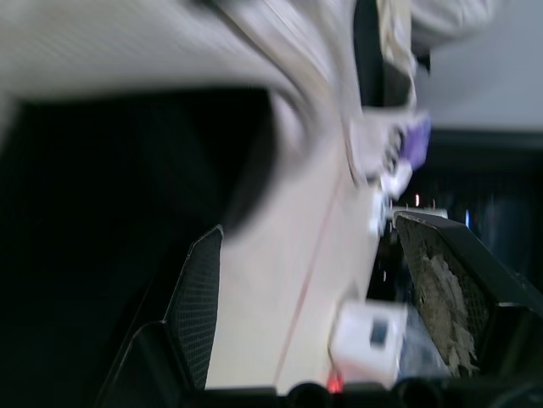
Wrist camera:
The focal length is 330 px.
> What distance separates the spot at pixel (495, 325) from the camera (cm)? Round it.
Roughly 6 centimetres from the viewpoint.
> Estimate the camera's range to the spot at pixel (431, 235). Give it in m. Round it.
About 0.08 metres.
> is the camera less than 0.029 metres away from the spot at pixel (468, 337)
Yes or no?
No
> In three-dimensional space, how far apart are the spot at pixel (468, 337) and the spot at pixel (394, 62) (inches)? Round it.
Somewhere around 15 inches.
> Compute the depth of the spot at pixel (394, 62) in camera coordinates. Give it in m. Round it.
It's 0.38 metres away.
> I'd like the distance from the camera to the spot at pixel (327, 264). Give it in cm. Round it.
Maybe 37 centimetres.
